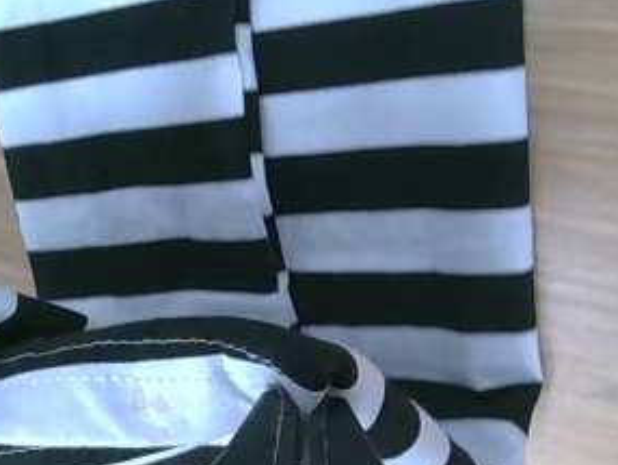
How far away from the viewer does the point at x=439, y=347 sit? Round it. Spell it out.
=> twenty-seven centimetres
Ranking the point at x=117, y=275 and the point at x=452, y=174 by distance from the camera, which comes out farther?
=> the point at x=117, y=275
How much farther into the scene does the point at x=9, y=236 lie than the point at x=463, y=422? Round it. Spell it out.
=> five centimetres
